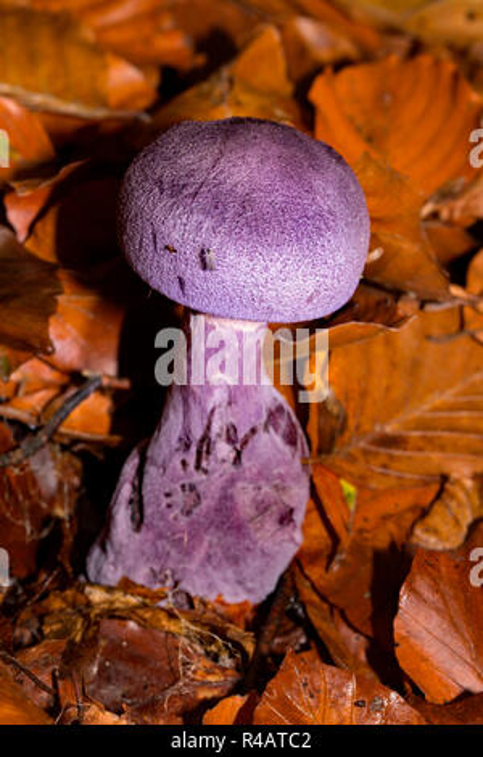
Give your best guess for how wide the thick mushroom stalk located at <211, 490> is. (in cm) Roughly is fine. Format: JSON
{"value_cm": 4}
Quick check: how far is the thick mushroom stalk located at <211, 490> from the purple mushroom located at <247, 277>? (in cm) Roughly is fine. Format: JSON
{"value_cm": 6}
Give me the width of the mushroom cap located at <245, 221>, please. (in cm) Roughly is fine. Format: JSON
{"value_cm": 4}
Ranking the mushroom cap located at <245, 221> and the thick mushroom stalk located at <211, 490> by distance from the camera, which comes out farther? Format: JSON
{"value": "thick mushroom stalk"}
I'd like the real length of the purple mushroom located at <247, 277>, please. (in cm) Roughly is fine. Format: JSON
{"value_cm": 9}
